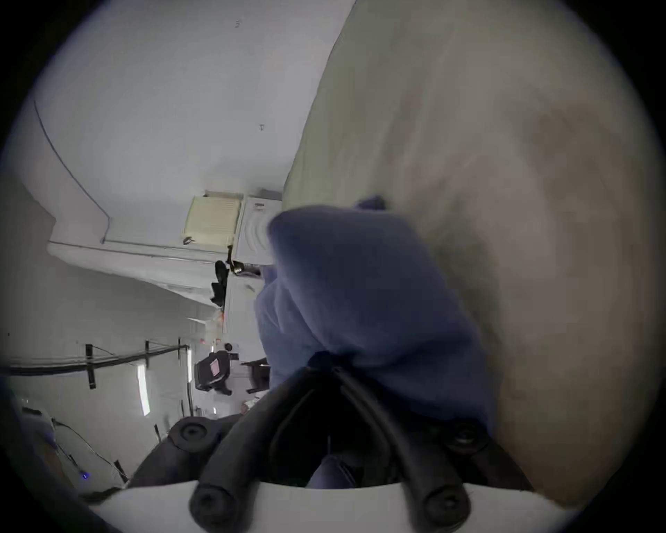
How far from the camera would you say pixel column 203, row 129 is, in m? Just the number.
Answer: 0.858
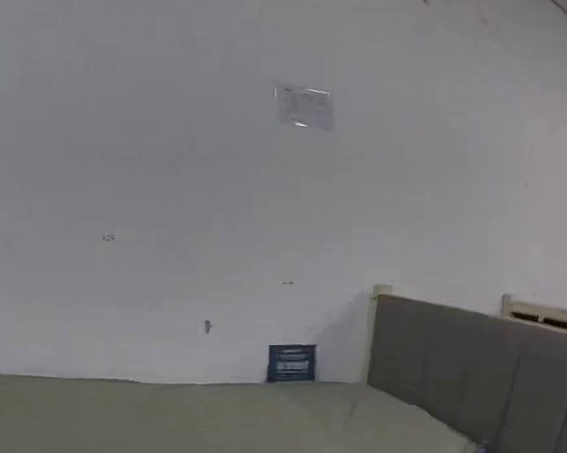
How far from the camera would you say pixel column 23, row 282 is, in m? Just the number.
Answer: 0.955
